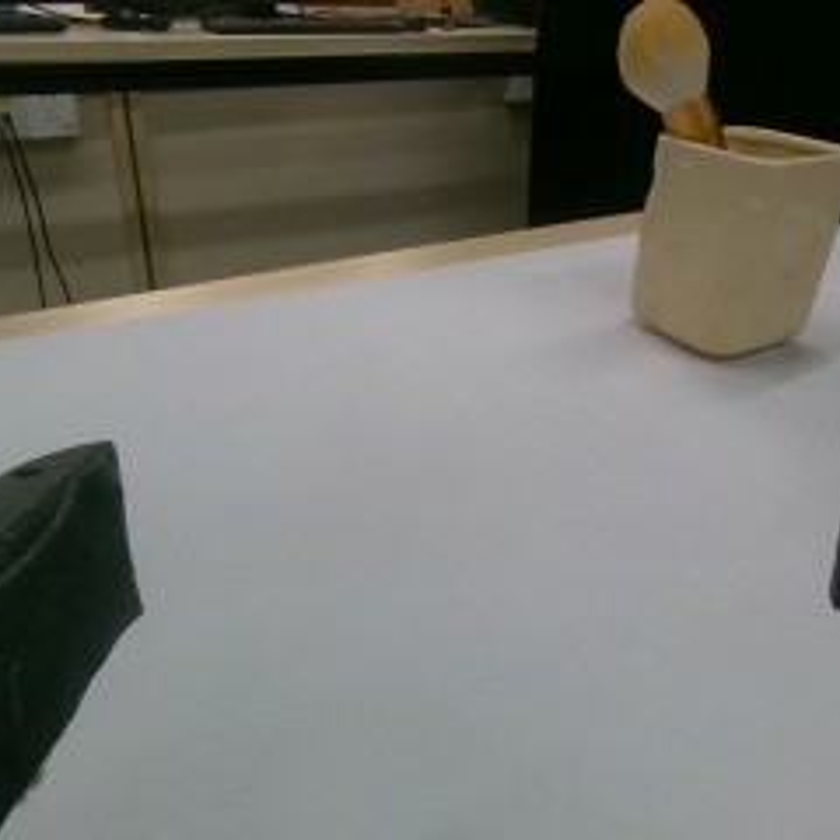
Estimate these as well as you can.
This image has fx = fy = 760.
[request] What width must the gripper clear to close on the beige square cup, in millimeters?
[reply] 99
